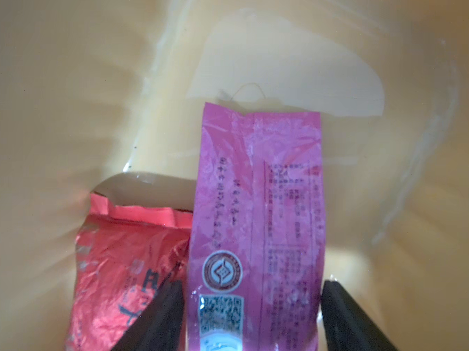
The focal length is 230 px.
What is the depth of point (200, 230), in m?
0.092
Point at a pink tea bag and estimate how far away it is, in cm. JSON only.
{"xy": [257, 243], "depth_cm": 9.0}
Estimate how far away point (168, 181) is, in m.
0.123
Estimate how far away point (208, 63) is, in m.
0.113
